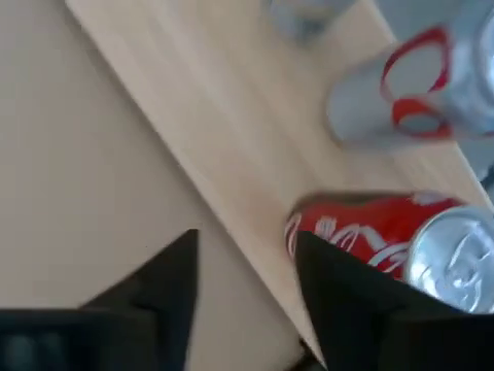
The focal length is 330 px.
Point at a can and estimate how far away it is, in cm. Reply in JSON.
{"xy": [450, 87], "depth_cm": 14.4}
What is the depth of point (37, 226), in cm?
22.9
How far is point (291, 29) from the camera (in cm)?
23.5
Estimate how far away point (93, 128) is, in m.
0.23
